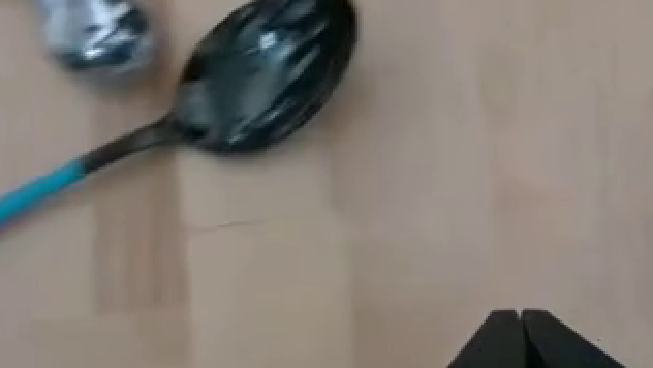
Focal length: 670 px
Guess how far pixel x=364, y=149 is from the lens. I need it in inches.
8.2 inches or so.
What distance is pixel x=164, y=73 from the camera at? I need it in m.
Maybe 0.222 meters.
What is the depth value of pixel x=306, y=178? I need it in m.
Approximately 0.208 meters.
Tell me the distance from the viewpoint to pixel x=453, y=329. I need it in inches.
It's 7.5 inches away.
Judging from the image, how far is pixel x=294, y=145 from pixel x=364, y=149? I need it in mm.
Estimated: 21 millimeters.
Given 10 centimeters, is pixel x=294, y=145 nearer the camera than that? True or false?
false
